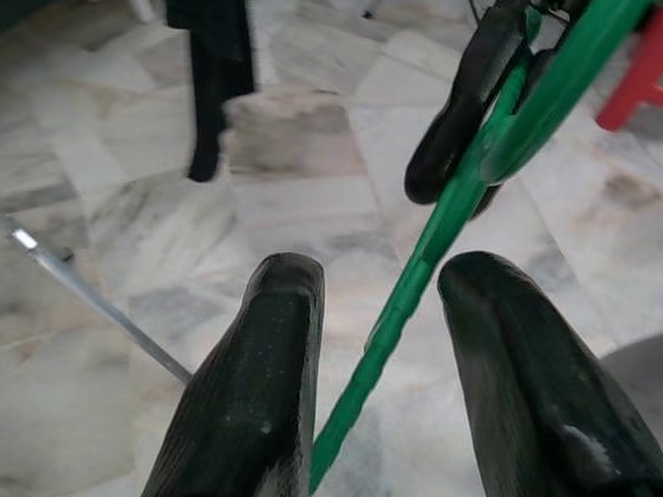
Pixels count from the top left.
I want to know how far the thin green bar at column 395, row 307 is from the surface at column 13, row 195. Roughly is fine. 128 centimetres.
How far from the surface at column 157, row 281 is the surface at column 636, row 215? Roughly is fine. 100 centimetres.
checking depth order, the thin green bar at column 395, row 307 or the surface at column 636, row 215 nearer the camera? The thin green bar at column 395, row 307.
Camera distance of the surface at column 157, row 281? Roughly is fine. 98 centimetres.
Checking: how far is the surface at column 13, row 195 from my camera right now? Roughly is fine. 114 centimetres.
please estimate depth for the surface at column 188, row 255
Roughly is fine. 101 centimetres.
